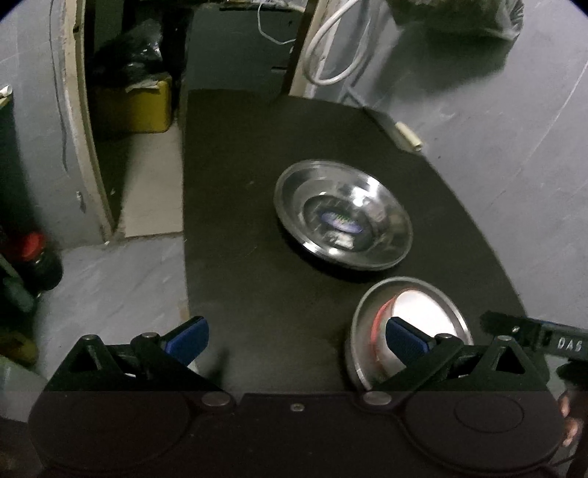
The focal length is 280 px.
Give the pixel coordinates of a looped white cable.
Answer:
[308, 56]

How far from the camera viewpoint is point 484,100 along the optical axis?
357 millimetres

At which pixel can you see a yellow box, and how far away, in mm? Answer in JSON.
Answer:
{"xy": [136, 106], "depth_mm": 1241}

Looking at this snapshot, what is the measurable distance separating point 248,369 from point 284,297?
7.3cm

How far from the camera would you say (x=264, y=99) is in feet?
1.56

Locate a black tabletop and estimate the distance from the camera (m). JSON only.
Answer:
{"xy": [257, 206], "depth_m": 0.301}

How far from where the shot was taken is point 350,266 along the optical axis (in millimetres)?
246

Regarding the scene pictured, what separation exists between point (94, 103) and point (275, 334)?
1.76 m

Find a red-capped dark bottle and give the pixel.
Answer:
[36,254]

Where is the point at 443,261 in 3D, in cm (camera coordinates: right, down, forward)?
(19.7, 0.9, 33.4)

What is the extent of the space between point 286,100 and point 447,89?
339mm

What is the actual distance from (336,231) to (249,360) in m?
0.16

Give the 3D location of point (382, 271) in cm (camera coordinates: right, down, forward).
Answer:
(9.3, 1.8, 29.3)

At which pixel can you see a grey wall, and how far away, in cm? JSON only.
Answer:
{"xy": [495, 121], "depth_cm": 34.8}

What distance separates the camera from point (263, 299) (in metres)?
0.24

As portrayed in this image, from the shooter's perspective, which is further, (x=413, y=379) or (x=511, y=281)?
(x=511, y=281)

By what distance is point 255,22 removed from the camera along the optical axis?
777mm

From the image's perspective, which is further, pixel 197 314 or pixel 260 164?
pixel 260 164

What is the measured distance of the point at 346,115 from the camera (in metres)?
0.53

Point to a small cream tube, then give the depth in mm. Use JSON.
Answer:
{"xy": [408, 138], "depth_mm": 538}

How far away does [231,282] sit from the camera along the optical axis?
239mm

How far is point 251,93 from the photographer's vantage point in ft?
1.59

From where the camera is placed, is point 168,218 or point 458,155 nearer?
point 458,155
